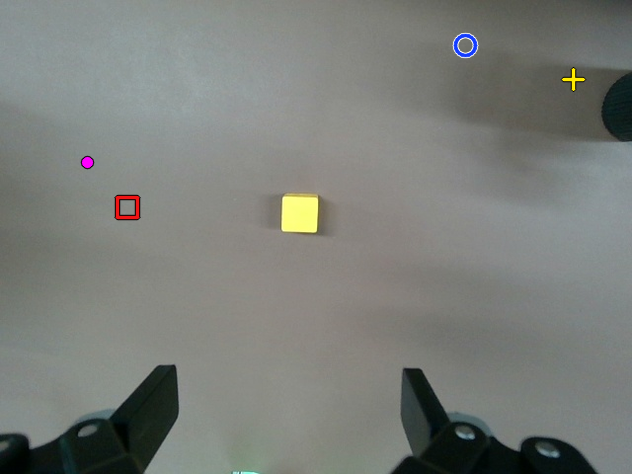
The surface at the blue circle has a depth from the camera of 522 millimetres.
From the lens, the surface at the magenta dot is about 574 millimetres away.
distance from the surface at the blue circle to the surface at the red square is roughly 546 millimetres
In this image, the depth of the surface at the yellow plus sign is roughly 526 millimetres.
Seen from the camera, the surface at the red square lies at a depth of 587 millimetres.
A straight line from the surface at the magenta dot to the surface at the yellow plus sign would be 712 millimetres long.
